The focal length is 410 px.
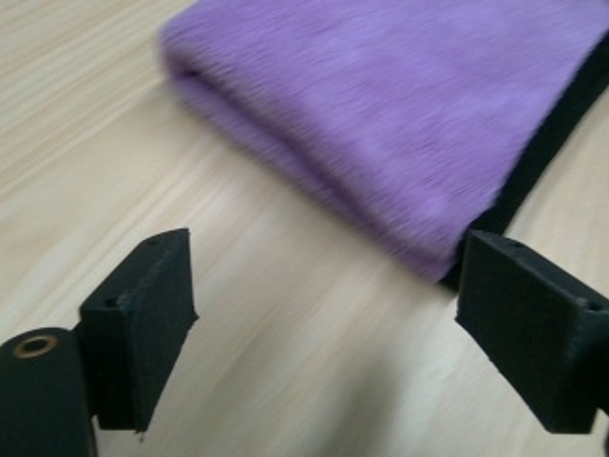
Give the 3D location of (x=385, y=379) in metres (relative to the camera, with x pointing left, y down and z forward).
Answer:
(-0.025, 0.047, 0.128)

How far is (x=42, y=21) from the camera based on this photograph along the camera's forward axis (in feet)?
0.641

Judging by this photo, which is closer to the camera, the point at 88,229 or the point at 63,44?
the point at 88,229

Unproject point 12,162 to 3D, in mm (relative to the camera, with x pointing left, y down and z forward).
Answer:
(112, -25, 154)

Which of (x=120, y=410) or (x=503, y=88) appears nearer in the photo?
(x=120, y=410)

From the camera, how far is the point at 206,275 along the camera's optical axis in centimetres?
13.9

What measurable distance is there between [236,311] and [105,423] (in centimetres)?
6.7

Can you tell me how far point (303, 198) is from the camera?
158 millimetres

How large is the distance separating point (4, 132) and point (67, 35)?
62mm

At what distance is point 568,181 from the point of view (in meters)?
0.173

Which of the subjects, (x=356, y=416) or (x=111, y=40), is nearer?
(x=356, y=416)

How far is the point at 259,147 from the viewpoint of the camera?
0.519ft

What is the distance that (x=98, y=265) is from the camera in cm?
13.7

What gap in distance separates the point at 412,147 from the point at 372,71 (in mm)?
43

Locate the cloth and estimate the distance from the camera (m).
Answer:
[402,105], 0.172 m

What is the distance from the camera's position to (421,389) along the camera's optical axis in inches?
5.01

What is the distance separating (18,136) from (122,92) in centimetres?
4.5

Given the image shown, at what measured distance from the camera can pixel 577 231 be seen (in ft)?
0.529
